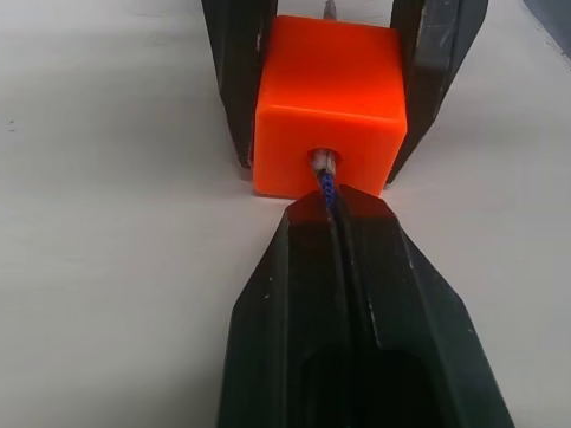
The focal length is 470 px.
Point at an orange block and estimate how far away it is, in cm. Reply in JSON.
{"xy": [331, 89], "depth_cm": 8.9}
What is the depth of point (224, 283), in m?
0.09
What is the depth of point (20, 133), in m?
0.12
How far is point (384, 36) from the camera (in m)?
0.10
